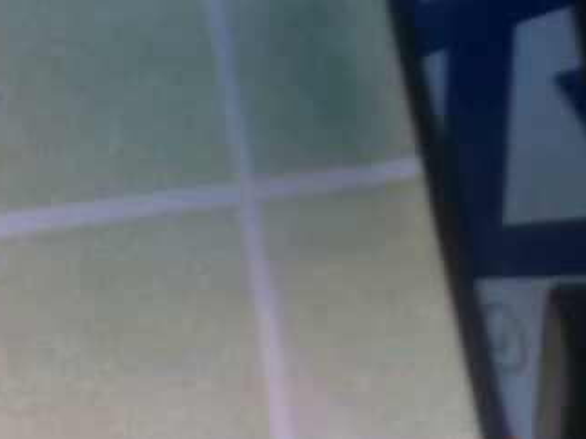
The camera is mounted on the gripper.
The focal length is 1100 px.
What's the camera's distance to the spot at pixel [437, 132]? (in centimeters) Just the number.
15.8
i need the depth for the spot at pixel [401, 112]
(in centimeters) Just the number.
15.8
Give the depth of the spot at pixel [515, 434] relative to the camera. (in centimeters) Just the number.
15.7
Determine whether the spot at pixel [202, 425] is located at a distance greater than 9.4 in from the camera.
No.
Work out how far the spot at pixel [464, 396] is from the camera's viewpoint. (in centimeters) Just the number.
15.8
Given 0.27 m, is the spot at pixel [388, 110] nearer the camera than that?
Yes.
